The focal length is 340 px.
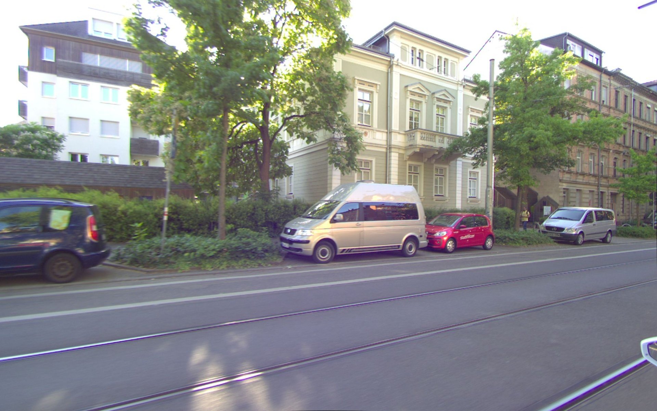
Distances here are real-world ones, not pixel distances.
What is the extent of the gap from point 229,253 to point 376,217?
466 cm

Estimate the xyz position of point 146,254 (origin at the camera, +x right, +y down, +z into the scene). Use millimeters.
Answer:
(-4576, 1120, 8358)

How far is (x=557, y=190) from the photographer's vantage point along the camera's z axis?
96.9 feet

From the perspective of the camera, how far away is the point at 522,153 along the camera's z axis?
1632 centimetres

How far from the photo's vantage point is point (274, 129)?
52.8 ft

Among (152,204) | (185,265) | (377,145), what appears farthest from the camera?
(377,145)

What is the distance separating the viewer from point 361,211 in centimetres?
1050

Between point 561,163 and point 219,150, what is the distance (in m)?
28.4

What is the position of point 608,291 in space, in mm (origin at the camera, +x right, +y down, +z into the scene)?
(5187, 1502, 6296)

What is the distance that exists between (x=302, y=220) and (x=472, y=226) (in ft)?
25.2

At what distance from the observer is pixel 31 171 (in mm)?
11842

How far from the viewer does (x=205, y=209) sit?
518 inches

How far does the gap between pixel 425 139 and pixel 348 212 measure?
1106 centimetres

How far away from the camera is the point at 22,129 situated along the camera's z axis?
67.9 ft

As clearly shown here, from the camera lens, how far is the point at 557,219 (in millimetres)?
17928

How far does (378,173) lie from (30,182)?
1535 centimetres

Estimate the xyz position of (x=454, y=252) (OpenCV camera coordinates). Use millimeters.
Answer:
(4534, 1569, 12347)

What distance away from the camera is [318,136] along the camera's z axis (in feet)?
62.7

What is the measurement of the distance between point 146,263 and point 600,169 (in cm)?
4140

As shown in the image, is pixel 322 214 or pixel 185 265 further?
pixel 322 214

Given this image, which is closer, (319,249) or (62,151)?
(319,249)

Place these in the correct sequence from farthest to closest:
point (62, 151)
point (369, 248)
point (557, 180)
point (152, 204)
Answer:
point (557, 180) > point (62, 151) > point (152, 204) > point (369, 248)
